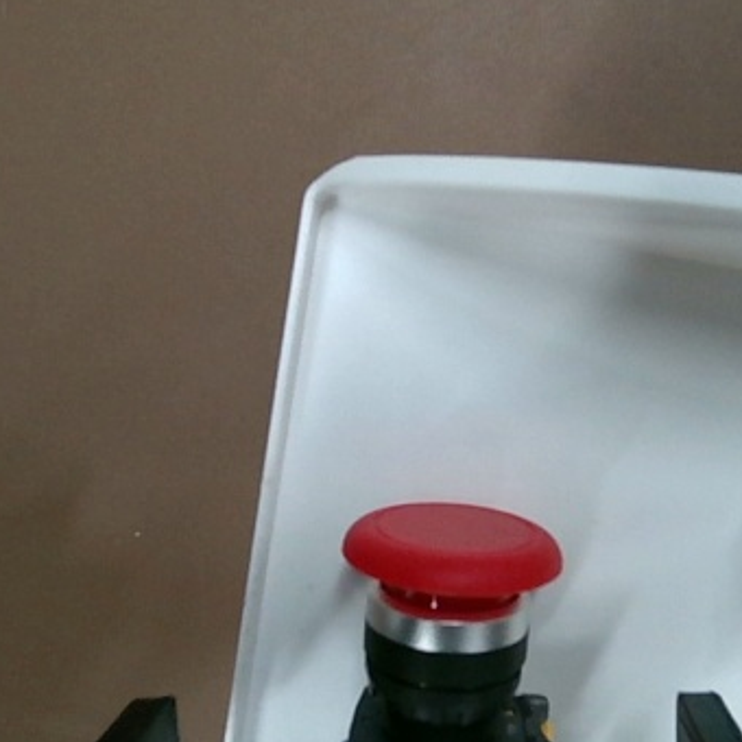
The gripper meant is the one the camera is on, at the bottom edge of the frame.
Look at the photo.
Robot, how far up or down in your own frame do you need to shift to line up with the button near (441,716)?
down: 0.5cm
How much further along its pointing direction must the tool tip go to reach the level of the button near (441,716)?
0.7cm
